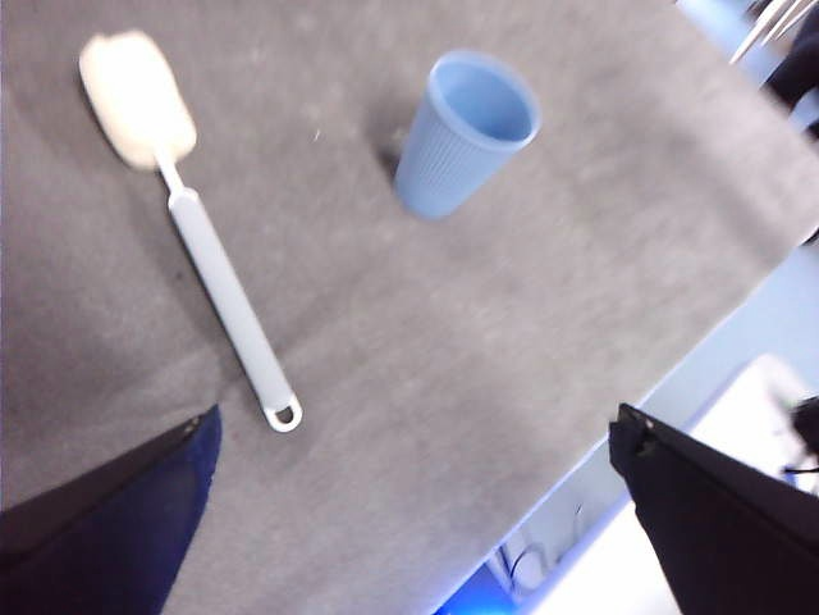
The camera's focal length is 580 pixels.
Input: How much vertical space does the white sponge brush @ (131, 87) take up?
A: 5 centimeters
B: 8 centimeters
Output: A
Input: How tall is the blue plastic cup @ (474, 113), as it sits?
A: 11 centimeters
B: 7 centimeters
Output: A
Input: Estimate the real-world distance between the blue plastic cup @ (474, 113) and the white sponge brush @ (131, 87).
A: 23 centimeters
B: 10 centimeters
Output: A
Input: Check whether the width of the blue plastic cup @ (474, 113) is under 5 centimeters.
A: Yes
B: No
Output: B
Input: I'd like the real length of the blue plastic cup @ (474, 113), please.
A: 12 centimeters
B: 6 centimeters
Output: A
